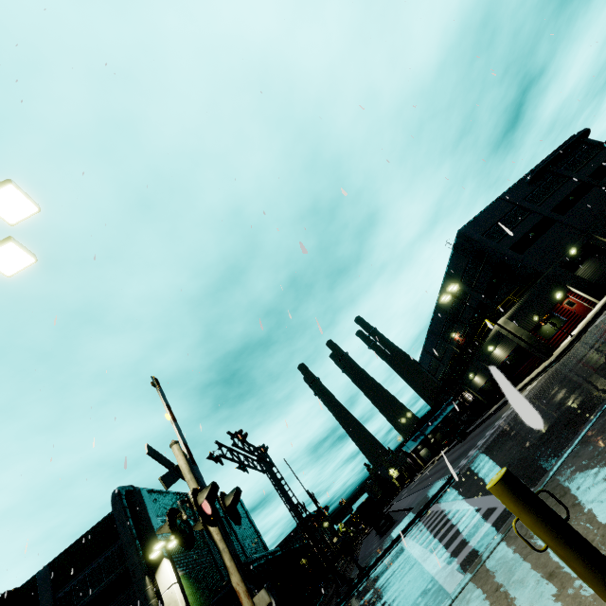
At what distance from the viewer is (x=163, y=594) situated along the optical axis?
842 inches

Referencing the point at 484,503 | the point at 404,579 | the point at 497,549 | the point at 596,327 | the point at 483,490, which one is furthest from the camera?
the point at 596,327

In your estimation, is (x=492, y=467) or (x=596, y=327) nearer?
(x=492, y=467)

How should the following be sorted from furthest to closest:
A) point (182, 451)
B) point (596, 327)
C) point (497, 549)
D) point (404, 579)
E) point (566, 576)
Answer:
1. point (596, 327)
2. point (404, 579)
3. point (182, 451)
4. point (497, 549)
5. point (566, 576)

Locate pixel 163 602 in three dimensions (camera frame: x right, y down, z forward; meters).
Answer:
(-9.80, 21.03, 21.27)

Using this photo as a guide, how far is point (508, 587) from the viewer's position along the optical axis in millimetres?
3857

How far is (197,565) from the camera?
25.8 m

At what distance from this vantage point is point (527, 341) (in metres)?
27.5

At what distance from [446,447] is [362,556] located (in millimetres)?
44082

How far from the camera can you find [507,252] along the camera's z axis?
3334cm

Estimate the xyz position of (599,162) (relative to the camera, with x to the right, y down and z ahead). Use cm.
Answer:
(3787, -1794, 3866)

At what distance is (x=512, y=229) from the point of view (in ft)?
116

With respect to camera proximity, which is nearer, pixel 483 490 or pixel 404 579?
pixel 404 579

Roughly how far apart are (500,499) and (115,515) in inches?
1211

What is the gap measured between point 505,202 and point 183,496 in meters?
50.4

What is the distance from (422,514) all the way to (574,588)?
18.0 metres

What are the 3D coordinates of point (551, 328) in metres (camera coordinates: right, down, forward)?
(23.10, 2.33, 28.16)

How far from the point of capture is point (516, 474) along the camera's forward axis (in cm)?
863

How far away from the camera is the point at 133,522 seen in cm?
2447

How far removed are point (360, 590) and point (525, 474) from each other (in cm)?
1310

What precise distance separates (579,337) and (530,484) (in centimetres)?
2073

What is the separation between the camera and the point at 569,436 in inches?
292

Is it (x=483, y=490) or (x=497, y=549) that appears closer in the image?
(x=497, y=549)
